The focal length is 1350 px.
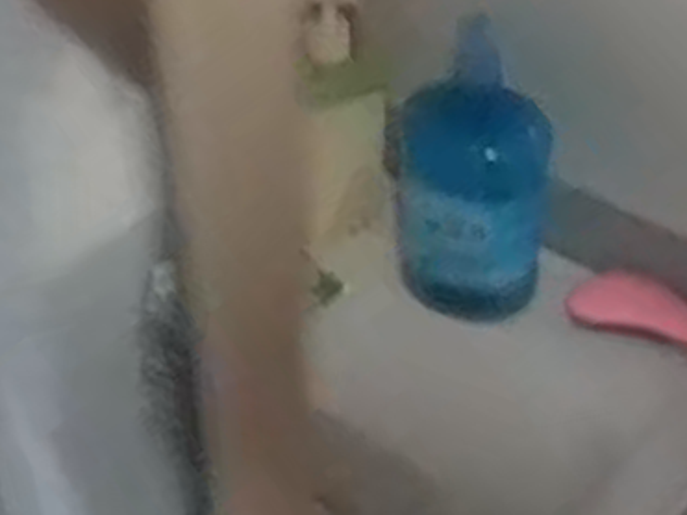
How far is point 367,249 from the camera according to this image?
3.674 ft

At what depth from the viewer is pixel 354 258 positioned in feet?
3.672

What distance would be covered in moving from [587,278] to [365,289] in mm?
179

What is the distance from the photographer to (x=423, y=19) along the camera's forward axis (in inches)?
41.16

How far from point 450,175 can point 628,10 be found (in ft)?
0.573

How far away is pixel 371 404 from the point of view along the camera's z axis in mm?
1081

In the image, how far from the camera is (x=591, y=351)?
106.7cm

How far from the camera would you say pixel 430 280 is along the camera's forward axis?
3.478ft

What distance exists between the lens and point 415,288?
108.8 centimetres

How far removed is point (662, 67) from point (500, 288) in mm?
200

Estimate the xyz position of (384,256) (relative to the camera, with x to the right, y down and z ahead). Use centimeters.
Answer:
(3.3, -0.1, 108.9)

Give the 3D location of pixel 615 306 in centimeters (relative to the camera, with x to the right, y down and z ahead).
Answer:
(21.4, 3.8, 106.7)

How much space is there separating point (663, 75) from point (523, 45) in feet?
0.357

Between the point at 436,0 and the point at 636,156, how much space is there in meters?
0.194

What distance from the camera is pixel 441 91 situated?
3.283 ft

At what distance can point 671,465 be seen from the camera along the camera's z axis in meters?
1.052

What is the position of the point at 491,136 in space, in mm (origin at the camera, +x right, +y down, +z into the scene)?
(109, -89, 990)
